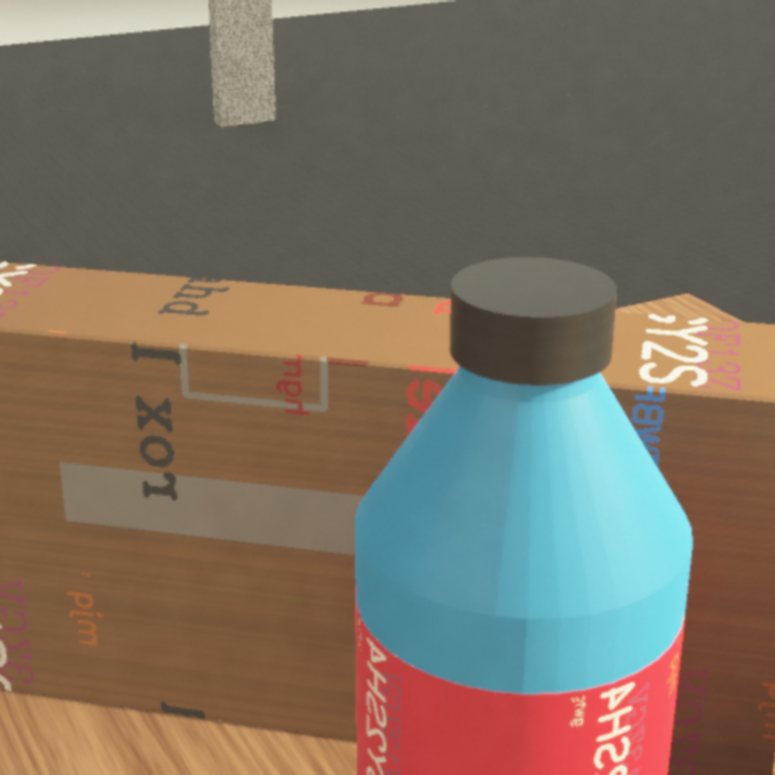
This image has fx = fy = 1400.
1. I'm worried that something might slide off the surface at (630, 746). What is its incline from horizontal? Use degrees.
90 deg
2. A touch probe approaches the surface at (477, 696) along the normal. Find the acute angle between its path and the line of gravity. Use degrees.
89 deg
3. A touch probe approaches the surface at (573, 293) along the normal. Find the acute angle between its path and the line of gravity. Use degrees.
0 deg
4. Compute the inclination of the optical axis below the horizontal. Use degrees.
25 deg
